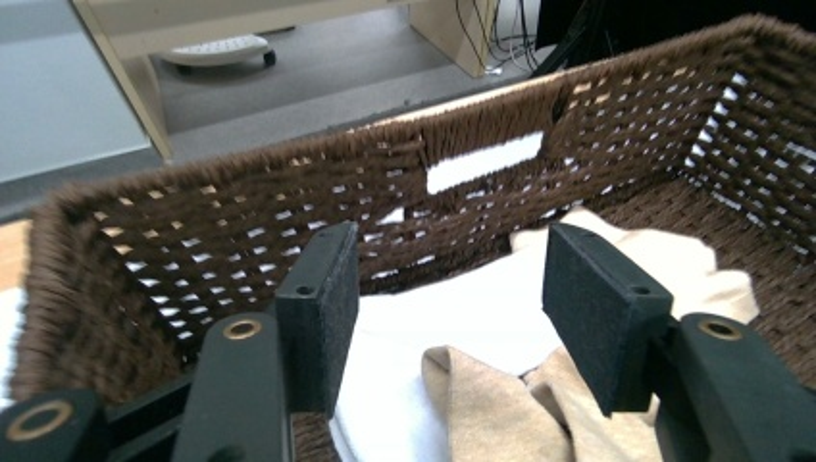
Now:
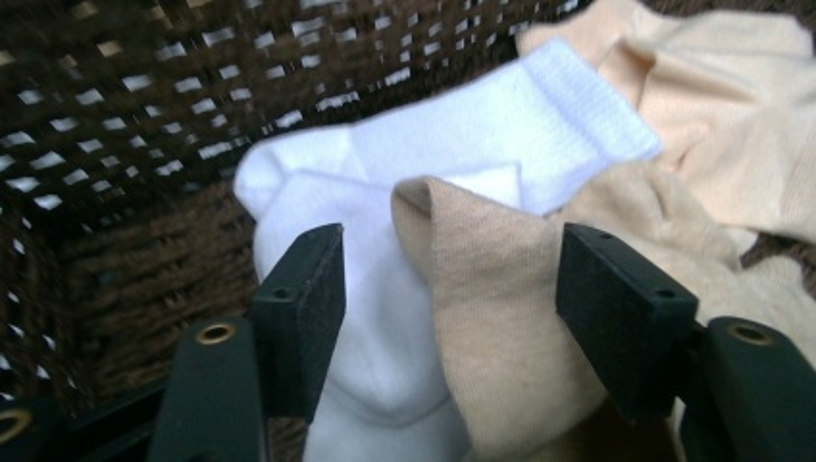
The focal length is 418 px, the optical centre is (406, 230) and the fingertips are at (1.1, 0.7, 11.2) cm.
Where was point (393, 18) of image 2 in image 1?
[428, 231]
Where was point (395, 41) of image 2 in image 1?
[427, 242]
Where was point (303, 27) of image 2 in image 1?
[371, 237]
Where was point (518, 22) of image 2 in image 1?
[512, 226]
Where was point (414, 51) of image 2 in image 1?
[439, 246]
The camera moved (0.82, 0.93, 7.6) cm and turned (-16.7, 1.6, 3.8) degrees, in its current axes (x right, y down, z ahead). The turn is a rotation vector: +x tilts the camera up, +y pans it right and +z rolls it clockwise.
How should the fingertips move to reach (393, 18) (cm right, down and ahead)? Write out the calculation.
Same point in image 1: (428, 231)
Lens distortion: small
Corrected for the turn = (428, 231) rotated by (16.7, -1.6, -3.8) degrees = (413, 105)
Shift in y = 105 - 18 = 87 px
Pixels from centre = 105 - 230 = -125 px
Depth = (focal length * move down - pixels from centre * move ahead) / shift = (418 * 0.93 - (-125) * 7.6) / 87 = (388.74 - (-950)) / 87 = 1338.74 / 87 = 15.4 cm
Right of the camera = (x - centre x) * depth / focal length = (393 - 406) * 15.4 / 418 = -0.5 cm
Down from the camera = (y - centre y) * depth / focal length = (18 - 230) * 15.4 / 418 = -7.8 cm
From the fingertips = (right, down, depth) - fingertips = (-0.5, -7.8, 15.4) - (1.1, 0.7, 11.2) = (-1.6, -8.5, 4.2) cm
Is that point where the fingertips would close? no
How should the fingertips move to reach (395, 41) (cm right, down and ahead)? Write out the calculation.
Same point in image 1: (427, 242)
Lens distortion: small
Corrected for the turn = (427, 242) rotated by (16.7, -1.6, -3.8) degrees = (412, 117)
Shift in y = 117 - 41 = 76 px
Pixels from centre = 117 - 230 = -113 px
Depth = (focal length * move down - pixels from centre * move ahead) / shift = (418 * 0.93 - (-113) * 7.6) / 76 = (388.74 - (-858.8)) / 76 = 1247.54 / 76 = 16.4 cm
Right of the camera = (x - centre x) * depth / focal length = (395 - 406) * 16.4 / 418 = -0.4 cm
Down from the camera = (y - centre y) * depth / focal length = (41 - 230) * 16.4 / 418 = -7.4 cm
From the fingertips = (right, down, depth) - fingertips = (-0.4, -7.4, 16.4) - (1.1, 0.7, 11.2) = (-1.5, -8.1, 5.2) cm
Is that point where the fingertips would close? no
